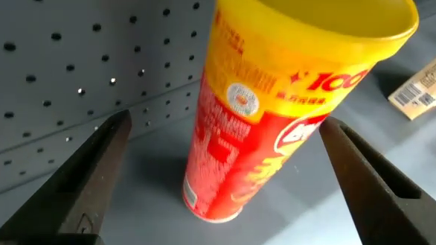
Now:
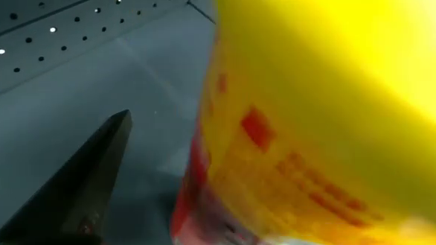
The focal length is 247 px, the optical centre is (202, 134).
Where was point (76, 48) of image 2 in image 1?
[178, 117]
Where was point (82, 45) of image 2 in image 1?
[184, 114]
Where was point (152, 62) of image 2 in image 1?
hidden
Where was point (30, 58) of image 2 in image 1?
[141, 125]
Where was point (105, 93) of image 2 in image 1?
hidden
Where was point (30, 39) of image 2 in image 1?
[147, 110]
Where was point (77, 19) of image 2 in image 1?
[188, 94]
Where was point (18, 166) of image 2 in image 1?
[116, 236]
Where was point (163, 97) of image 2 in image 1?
hidden
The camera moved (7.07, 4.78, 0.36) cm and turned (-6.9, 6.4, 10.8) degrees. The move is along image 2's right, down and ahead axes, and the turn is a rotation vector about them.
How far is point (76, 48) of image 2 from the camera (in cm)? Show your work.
Same point in image 1: (178, 117)
Lens distortion: small
Corrected for the turn = (178, 117) rotated by (6.9, -6.4, -10.8) degrees = (144, 94)
Parallax in x = 144 − 76 = 68 px
Pixels from centre = 144 − 202 = -58 px
Depth = (focal length × move right − pixels from centre × move ahead) ÷ parallax = (247 × 7.07 − (-58) × 0.36) ÷ 68 = (1746.29 − (-20.88)) ÷ 68 = 1767.17 ÷ 68 = 26.0 cm
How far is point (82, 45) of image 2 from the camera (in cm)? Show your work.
Same point in image 1: (184, 114)
Lens distortion: small
Corrected for the turn = (184, 114) rotated by (6.9, -6.4, -10.8) degrees = (149, 90)
Parallax in x = 149 − 82 = 67 px
Pixels from centre = 149 − 202 = -53 px
Depth = (focal length × move right − pixels from centre × move ahead) ÷ parallax = (247 × 7.07 − (-53) × 0.36) ÷ 67 = (1746.29 − (-19.08)) ÷ 67 = 1765.37 ÷ 67 = 26.3 cm
